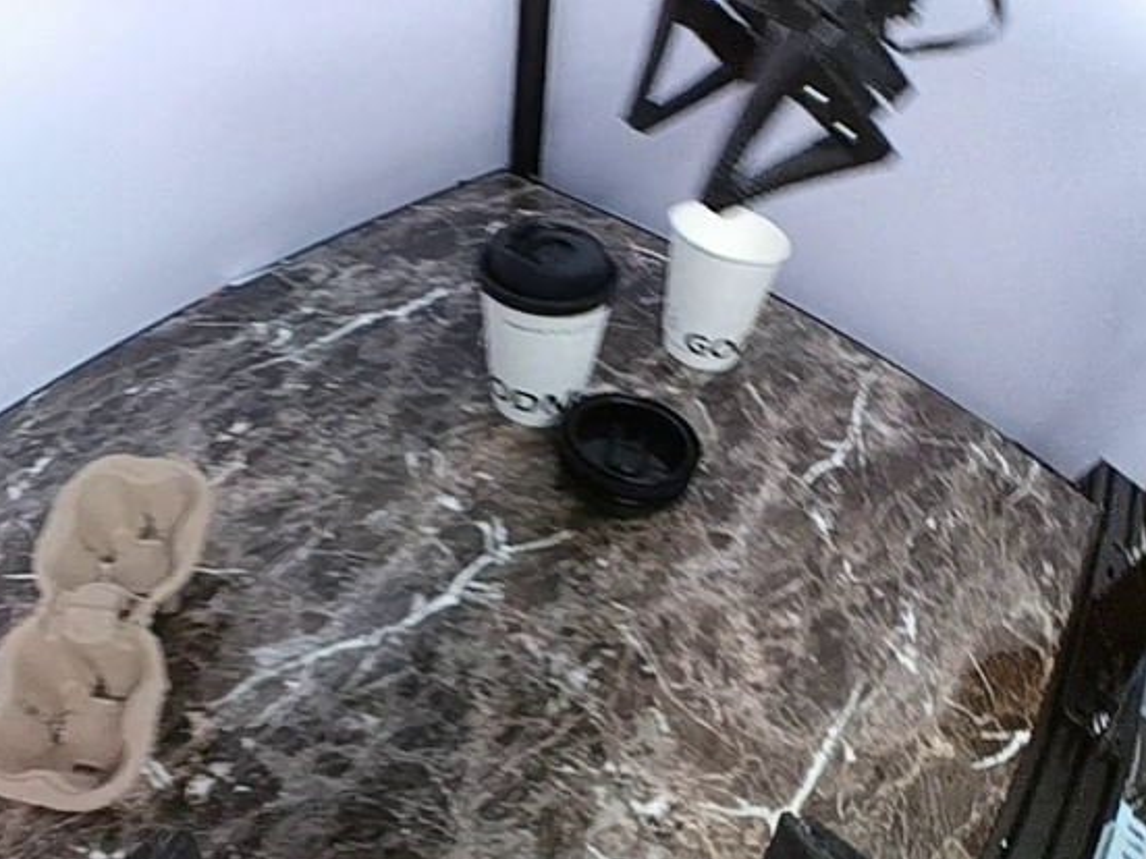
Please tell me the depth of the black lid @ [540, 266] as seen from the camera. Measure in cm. Around 39.8 centimetres
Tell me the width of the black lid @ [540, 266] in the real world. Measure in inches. Around 3.2 inches
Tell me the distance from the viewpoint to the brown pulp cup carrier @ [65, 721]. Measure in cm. Around 33.3 centimetres
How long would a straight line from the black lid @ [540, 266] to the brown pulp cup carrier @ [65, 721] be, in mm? Around 371 millimetres
